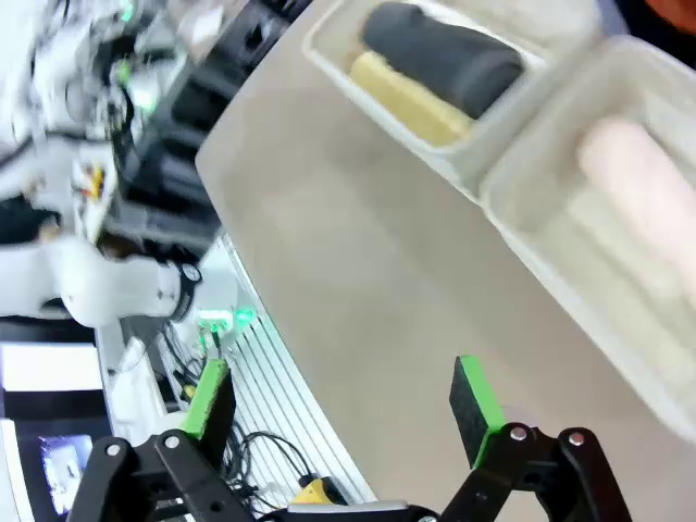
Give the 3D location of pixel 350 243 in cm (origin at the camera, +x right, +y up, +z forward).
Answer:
(0.2, 3.4, 51.7)

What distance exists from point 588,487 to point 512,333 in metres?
0.326

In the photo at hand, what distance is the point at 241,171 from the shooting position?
2.246 ft

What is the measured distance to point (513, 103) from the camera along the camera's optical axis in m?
0.277

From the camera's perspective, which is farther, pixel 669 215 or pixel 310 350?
pixel 310 350

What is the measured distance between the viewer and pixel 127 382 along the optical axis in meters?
1.058

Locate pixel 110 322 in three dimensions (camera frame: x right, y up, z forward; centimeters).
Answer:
(-42.5, -9.6, 60.9)

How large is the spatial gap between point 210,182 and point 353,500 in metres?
0.661

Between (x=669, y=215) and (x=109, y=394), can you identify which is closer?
(x=669, y=215)

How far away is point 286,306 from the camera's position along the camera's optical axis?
0.567 meters

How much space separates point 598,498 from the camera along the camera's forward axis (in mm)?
66

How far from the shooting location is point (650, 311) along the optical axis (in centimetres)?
29.4

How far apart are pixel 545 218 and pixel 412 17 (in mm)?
242

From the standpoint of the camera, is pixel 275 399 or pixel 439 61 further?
pixel 275 399

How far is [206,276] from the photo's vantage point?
31.68 inches

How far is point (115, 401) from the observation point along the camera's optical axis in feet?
3.409

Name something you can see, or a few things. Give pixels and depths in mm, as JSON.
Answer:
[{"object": "pale yellow towel", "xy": [397, 98], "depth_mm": 419}, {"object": "grey towel", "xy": [440, 60], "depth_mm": 312}, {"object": "pink towel", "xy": [642, 175], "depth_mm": 256}]

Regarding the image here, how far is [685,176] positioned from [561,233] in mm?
155
